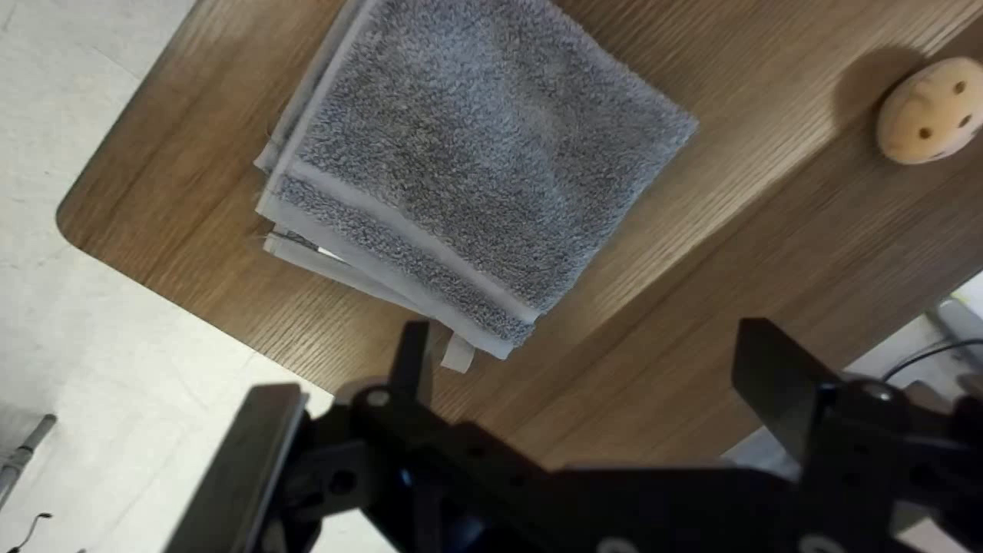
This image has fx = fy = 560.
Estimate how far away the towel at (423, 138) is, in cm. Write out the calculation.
Real size ~ 18.9 cm
Opposite edges: (316, 53), (586, 267)
Apparent size = sqrt((586 - 316)**2 + (267 - 53)**2) = 345 px
Distance = focal length * real size / apparent size = 560 * 18.9 / 345 = 30.7 cm
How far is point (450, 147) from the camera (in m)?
0.304
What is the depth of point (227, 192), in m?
0.303
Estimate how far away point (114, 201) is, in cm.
29.9
